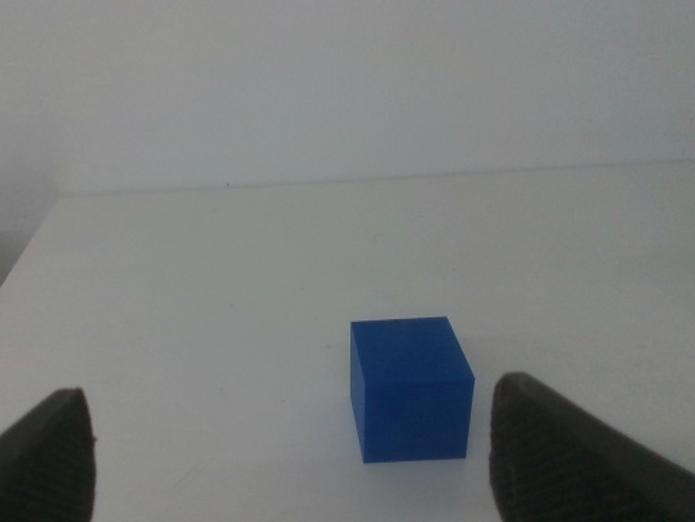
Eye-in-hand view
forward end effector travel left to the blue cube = 16 cm.
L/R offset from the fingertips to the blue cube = Right: 6 cm.
